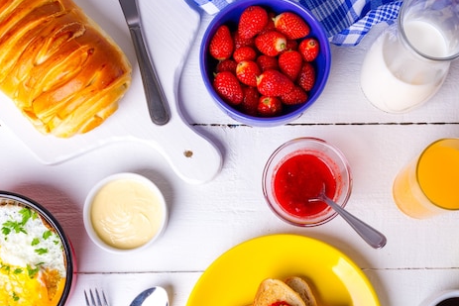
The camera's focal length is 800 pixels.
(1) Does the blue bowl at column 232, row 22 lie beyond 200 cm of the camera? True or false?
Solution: false
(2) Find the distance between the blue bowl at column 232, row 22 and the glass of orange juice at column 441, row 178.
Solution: 26.7 cm
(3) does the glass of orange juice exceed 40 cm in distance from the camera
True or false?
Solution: true
